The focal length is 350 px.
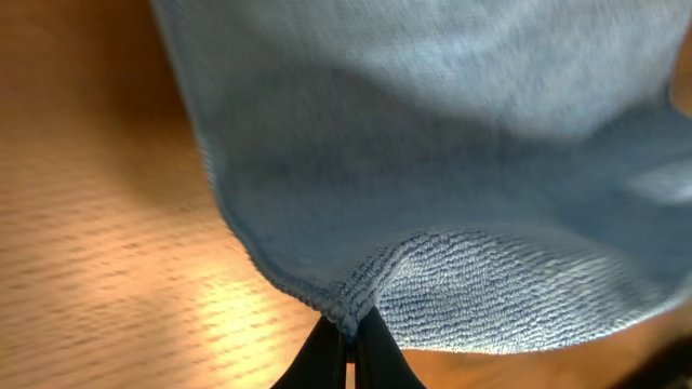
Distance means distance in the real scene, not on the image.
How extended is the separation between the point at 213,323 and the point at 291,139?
86 millimetres

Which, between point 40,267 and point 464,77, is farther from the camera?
point 464,77

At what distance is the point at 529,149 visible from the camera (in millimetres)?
189

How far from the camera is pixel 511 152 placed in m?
0.184

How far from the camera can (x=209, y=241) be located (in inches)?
5.50

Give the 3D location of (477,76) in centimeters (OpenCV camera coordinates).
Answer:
(6.0, -5.6, 16.5)

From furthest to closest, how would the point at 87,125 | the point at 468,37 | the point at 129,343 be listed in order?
the point at 468,37 > the point at 129,343 > the point at 87,125

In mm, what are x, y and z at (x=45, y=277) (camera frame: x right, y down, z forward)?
(-105, 28, 120)

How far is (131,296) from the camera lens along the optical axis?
5.24 inches

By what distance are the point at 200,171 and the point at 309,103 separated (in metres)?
0.049

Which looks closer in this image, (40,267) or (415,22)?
(40,267)

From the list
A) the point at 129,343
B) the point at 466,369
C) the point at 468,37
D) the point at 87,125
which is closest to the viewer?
the point at 87,125

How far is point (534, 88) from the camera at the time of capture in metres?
0.181

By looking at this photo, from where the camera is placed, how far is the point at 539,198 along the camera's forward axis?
0.614 feet

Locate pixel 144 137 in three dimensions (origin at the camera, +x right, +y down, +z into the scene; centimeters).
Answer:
(-7.0, -2.0, 12.0)

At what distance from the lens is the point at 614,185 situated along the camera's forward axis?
0.635 ft

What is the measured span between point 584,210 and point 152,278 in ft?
0.706

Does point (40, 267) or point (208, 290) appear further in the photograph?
point (208, 290)

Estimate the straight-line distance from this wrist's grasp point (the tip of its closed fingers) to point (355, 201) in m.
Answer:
0.058

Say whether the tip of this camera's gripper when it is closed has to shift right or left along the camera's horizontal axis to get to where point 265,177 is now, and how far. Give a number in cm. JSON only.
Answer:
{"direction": "left", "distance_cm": 3.1}

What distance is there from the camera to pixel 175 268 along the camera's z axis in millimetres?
137

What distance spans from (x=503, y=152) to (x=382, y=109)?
0.246 feet

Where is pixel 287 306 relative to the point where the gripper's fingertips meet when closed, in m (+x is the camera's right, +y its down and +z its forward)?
(-0.028, 0.018, 0.068)

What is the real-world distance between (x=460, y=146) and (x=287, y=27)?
95mm

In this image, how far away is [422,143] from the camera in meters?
0.160

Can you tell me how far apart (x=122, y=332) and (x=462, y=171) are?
0.161 meters

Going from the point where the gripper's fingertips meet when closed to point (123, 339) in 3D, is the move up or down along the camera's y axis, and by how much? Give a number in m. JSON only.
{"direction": "down", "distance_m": 0.023}
